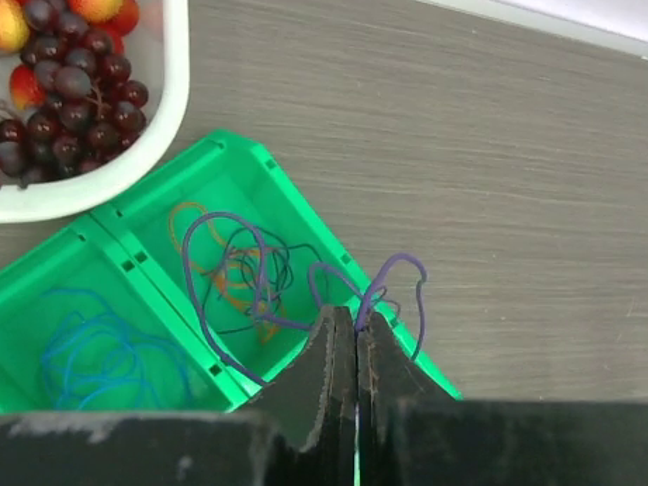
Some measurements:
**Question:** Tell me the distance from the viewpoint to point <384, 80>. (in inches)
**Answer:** 21.5 inches

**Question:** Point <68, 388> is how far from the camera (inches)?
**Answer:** 16.2 inches

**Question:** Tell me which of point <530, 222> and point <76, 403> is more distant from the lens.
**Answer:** point <530, 222>

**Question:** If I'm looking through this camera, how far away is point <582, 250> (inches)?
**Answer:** 23.2 inches

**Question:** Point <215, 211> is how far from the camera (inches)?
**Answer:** 18.5 inches

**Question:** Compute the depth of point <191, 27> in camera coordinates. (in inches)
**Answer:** 19.5 inches

